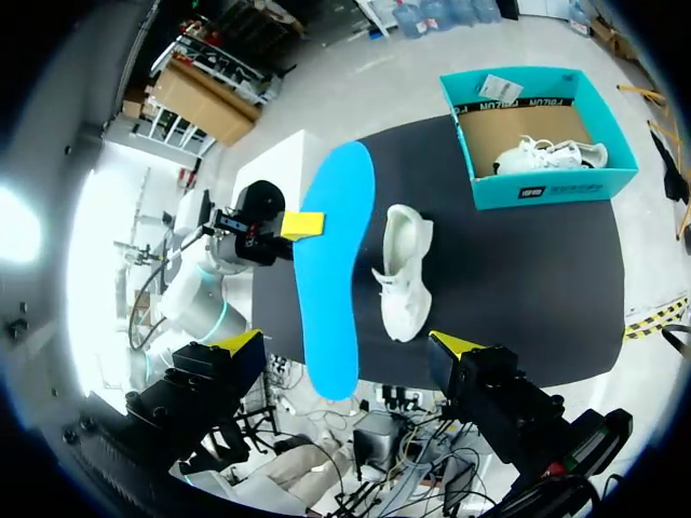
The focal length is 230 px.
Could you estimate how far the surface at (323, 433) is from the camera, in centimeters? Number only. 145.2
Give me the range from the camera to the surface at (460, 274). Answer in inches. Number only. 17.9
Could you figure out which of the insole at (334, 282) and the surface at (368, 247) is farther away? surface at (368, 247)
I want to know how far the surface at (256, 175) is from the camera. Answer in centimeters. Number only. 71.1
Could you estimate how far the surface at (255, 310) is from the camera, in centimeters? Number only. 83.7
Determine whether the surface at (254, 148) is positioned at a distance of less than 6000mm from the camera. Yes.
